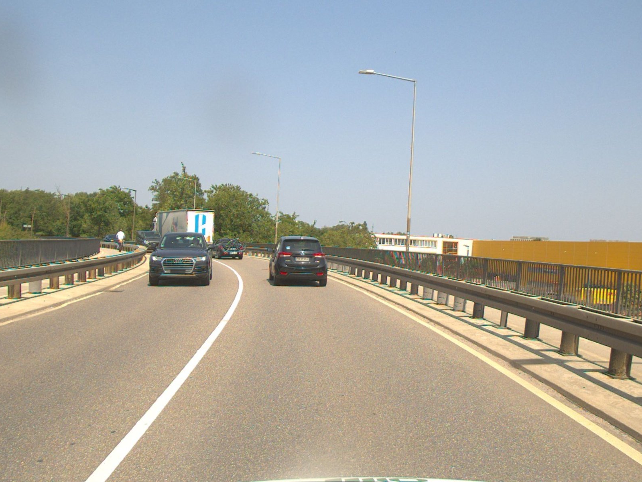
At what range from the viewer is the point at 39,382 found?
7025 mm

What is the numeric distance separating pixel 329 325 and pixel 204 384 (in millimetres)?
5024

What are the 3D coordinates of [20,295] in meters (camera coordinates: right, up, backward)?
(-6.56, -1.14, -14.38)

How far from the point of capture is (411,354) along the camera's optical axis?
8.86 meters

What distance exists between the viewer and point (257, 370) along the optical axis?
770 cm

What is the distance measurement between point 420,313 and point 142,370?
7164mm

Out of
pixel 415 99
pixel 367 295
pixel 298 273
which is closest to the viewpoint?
pixel 367 295

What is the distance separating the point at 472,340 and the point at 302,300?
712 centimetres

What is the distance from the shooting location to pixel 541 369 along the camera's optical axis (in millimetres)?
7465

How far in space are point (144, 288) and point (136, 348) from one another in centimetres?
1136

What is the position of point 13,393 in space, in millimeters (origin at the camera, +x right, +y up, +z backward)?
(-3070, -1449, -6576)

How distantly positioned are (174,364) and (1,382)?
189 centimetres

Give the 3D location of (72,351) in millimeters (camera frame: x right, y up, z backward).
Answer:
(-3411, -1446, -9006)

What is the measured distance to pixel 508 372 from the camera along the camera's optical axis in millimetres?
7535

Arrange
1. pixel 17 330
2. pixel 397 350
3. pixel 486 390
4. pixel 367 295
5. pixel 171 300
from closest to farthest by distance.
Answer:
pixel 486 390 < pixel 397 350 < pixel 17 330 < pixel 171 300 < pixel 367 295

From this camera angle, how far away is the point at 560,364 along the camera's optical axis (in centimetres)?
769

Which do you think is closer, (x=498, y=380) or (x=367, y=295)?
(x=498, y=380)

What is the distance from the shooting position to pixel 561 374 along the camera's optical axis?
7.16m

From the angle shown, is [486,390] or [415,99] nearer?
[486,390]

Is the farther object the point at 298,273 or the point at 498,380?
the point at 298,273

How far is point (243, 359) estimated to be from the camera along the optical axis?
843 centimetres

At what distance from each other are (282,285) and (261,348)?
12031 millimetres

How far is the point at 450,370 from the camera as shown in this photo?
7798 mm
